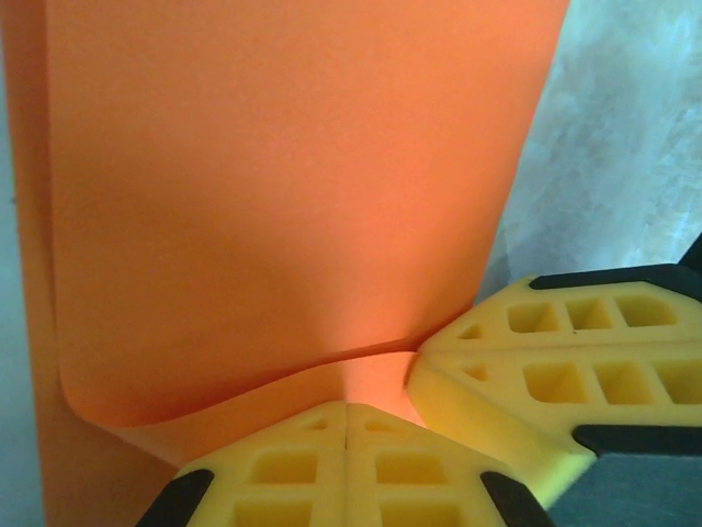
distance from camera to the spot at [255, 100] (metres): 0.063
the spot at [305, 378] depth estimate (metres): 0.085
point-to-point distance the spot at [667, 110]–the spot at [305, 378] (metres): 0.180
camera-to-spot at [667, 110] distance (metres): 0.169
